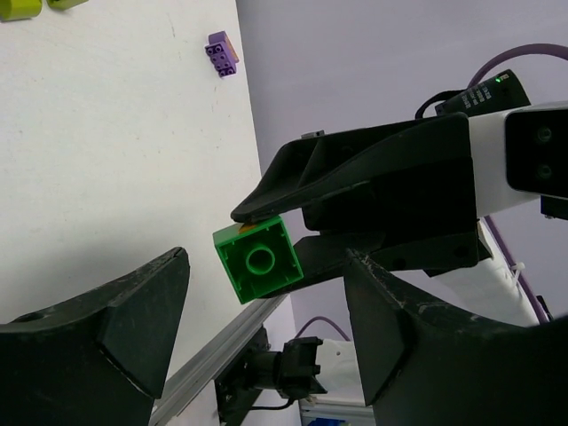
Edge to edge, the green brick seen at (x=257, y=255) spans 31 mm.
